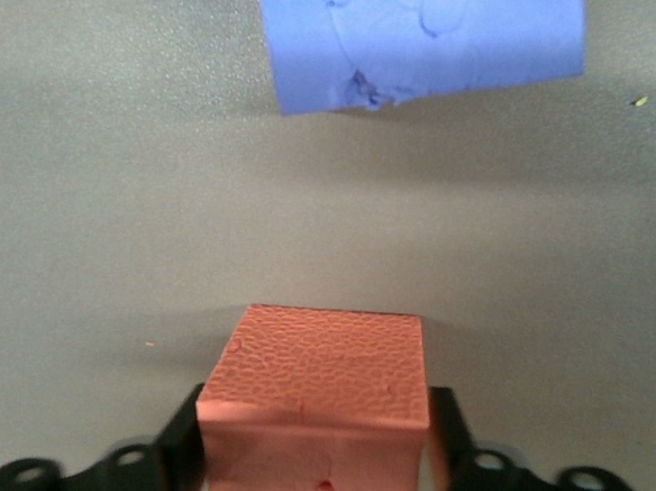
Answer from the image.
Input: What's farther from the viewpoint: the orange block at (314, 421) or the spot at pixel (68, 405)? Reply in plain English.
Output: the spot at pixel (68, 405)
Input: How far does the camera sit from the spot at pixel (410, 378)? Roughly is fine. Reply in plain English.
Output: It's 0.14 m away.
Input: Estimate depth: the spot at pixel (328, 159). Roughly is fine. Reply in plain English.
Output: Roughly 0.16 m.
Input: Can you tell if the spot at pixel (34, 374) is more than 0.1 m away from the camera? True or false?
Output: true
Input: What's the z-distance of the spot at pixel (654, 397) from the camera? Roughly is fine. Reply in plain English.
Output: About 0.18 m.
Input: Is the spot at pixel (196, 29) further back in the scene than the spot at pixel (86, 462)? True or false?
Output: false
Input: The orange block at (314, 421) is how far from the spot at pixel (86, 462)? Roughly is fine. Reply in plain English.
Output: Roughly 0.13 m.
